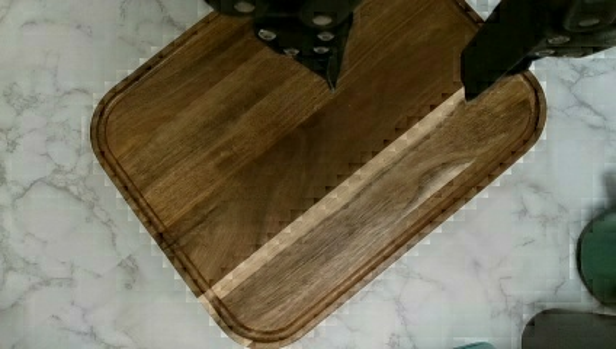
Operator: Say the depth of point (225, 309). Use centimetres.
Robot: Roughly 42.7cm
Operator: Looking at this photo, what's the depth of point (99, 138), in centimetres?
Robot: Roughly 46.7cm
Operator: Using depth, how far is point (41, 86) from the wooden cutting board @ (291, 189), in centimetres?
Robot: Roughly 29.4cm
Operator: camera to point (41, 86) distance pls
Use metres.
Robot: Roughly 0.482m
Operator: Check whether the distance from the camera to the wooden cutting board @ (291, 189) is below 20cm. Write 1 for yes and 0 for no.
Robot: 0
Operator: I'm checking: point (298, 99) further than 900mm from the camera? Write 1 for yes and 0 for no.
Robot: 0
